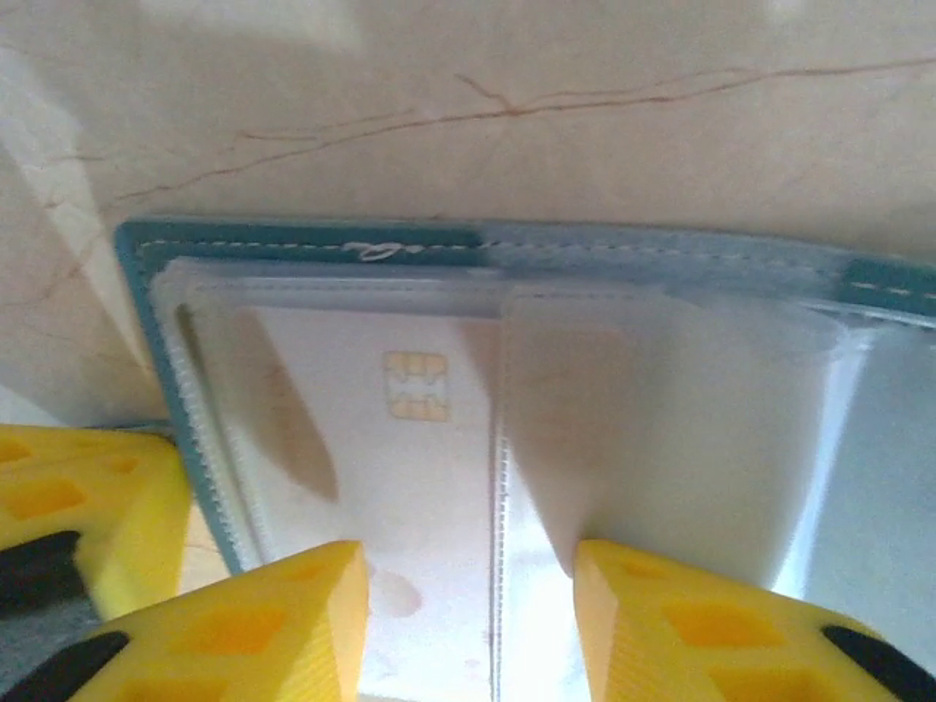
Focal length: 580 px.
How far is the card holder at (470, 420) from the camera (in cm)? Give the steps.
True size ≈ 11.4 cm
Edge pixels: (189, 468), (917, 468)
Apparent size = 917 − 189 = 728 px
Distance from the camera = focal length × true size ÷ apparent size = 580 × 11.4 ÷ 728 = 9.1 cm
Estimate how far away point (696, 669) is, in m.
0.056
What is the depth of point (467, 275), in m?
0.076
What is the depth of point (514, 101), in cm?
6.8
